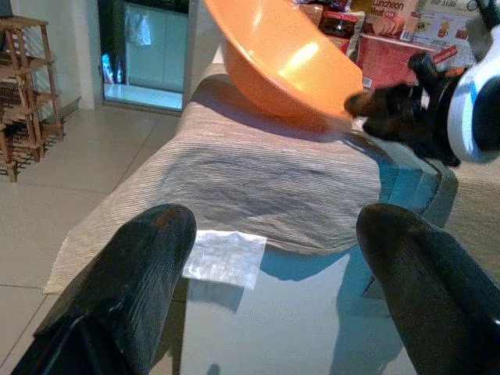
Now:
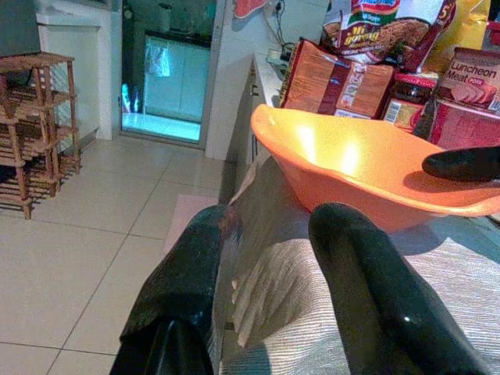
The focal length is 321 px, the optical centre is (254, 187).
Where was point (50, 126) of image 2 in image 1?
[28, 92]
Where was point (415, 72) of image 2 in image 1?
[343, 10]
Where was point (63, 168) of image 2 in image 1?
[46, 135]
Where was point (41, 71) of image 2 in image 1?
[14, 36]
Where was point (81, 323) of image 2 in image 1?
hidden
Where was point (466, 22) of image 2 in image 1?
out of view
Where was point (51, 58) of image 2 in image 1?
[24, 21]
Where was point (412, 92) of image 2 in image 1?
[338, 27]
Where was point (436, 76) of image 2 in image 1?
[362, 14]
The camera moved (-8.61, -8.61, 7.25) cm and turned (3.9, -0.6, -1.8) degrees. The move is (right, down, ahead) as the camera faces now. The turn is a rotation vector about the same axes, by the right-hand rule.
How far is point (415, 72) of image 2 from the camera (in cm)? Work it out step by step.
Match in image 1: (343, 10)
Lens distortion: small
Corrected for the turn = (343, 10) rotated by (-3.9, 0.6, 1.8) degrees = (349, 40)
Shift in x = 349 − 415 = -66 px
Pixels from centre = 349 − 254 = 95 px
Depth = (focal length × move right − pixels from centre × move ahead) ÷ shift = (321 × (-8.61) − 95 × 7.25) ÷ (-66) = (-2763.81 − 688.75) ÷ (-66) = -3452.56 ÷ (-66) = 52.3 cm
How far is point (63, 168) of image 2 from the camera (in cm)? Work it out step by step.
Match in image 1: (46, 135)
Lens distortion: small
Corrected for the turn = (46, 135) rotated by (-3.9, 0.6, 1.8) degrees = (54, 151)
Shift in y = 151 − 168 = -17 px
Pixels from centre = 151 − 187 = -36 px
Depth = (focal length × move down − pixels from centre × move ahead) ÷ shift = (321 × (-8.61) − (-36) × 7.25) ÷ (-17) = (-2763.81 − (-261)) ÷ (-17) = -2502.81 ÷ (-17) = 147.2 cm
